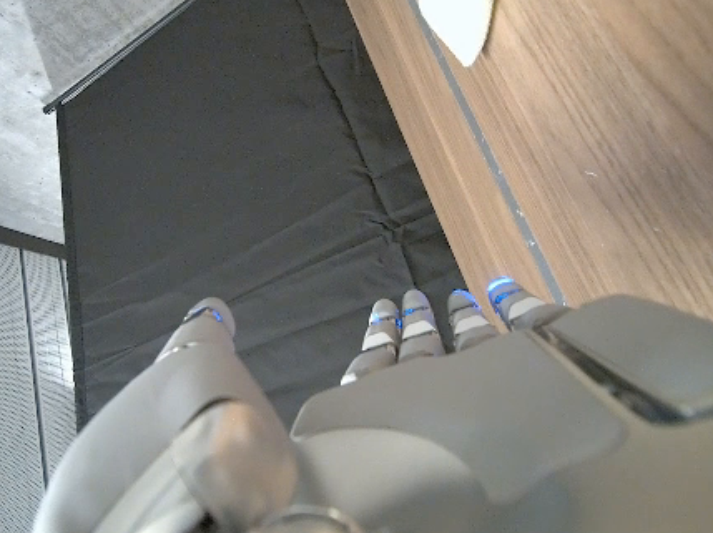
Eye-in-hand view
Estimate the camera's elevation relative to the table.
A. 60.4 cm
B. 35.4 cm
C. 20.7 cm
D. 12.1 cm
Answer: D
